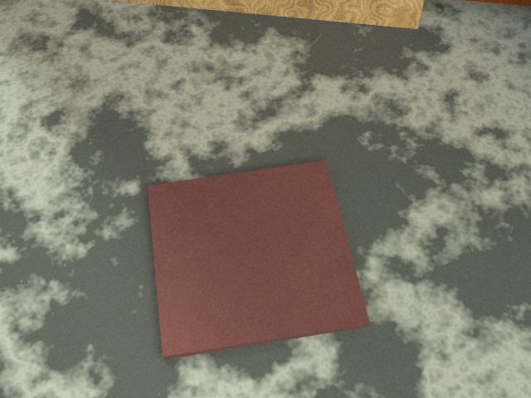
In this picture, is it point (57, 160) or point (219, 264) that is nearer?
point (219, 264)

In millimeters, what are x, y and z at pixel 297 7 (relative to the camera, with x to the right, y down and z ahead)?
(16, -93, 345)

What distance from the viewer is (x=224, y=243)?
0.275 meters

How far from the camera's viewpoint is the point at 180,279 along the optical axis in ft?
0.874

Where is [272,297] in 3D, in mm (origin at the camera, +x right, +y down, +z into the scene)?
(3, 36, 262)

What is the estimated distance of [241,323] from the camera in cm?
25.6

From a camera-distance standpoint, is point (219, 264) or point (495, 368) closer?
point (495, 368)

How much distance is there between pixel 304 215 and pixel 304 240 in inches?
0.45

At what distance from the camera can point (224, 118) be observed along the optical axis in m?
0.314

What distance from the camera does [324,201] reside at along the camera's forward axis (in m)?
0.285

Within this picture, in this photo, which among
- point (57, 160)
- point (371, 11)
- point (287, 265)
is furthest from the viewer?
point (371, 11)

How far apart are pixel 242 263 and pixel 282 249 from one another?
16 mm

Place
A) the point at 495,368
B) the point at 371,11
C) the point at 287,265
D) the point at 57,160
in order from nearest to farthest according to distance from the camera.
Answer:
1. the point at 495,368
2. the point at 287,265
3. the point at 57,160
4. the point at 371,11

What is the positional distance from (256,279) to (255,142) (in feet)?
0.224

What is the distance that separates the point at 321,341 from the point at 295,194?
6.3 centimetres

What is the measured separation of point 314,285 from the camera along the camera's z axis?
0.867 ft

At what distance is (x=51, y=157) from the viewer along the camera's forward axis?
30.4 centimetres

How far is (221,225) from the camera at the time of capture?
279mm

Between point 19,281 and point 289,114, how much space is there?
0.435 ft

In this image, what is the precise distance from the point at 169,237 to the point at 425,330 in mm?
102

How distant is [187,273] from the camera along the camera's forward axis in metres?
0.268

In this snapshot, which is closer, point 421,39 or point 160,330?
point 160,330

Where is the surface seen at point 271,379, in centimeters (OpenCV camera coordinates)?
(0.2, 6.3, 24.7)
